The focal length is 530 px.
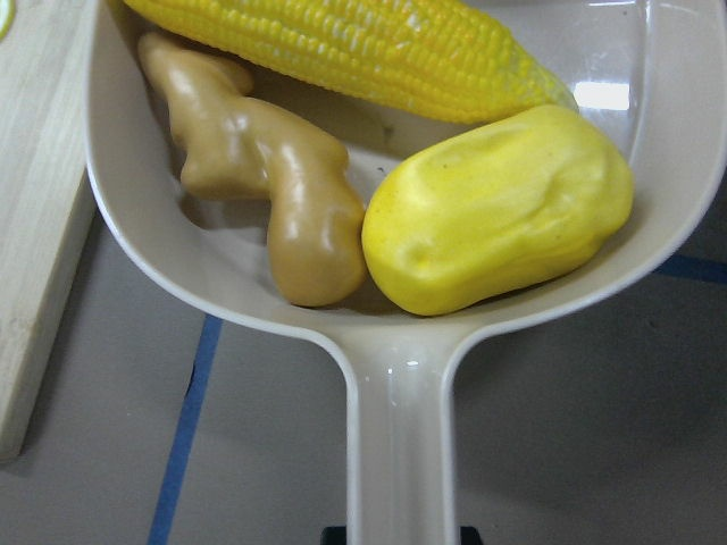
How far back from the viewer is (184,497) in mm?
247

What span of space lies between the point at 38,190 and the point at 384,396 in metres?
0.23

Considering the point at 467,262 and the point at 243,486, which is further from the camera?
the point at 243,486

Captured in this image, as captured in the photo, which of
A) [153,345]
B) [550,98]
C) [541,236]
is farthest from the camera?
[153,345]

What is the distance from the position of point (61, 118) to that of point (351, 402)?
0.764ft

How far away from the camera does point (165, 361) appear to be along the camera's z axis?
0.866 feet

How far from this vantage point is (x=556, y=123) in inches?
6.73

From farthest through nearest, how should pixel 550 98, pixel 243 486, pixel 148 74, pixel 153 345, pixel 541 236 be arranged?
pixel 153 345, pixel 243 486, pixel 148 74, pixel 550 98, pixel 541 236

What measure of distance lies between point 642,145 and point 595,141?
50mm

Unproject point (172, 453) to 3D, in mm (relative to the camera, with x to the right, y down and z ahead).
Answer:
(-92, 85, 253)

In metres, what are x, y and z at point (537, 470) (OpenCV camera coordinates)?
(0.073, 0.082, 0.223)

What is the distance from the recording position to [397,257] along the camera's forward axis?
0.17m

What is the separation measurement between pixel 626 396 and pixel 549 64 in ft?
0.47

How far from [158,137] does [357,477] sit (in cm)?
15.6

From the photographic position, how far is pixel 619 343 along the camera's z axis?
8.94 inches

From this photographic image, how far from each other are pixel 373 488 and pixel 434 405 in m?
0.03

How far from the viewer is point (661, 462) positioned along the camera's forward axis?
0.708ft

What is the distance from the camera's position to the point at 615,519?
0.703 ft

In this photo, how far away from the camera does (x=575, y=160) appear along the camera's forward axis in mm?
164

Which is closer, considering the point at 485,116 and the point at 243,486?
the point at 485,116

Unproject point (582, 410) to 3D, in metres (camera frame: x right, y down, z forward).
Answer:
(0.093, 0.057, 0.224)

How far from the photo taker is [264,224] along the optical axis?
0.21 meters
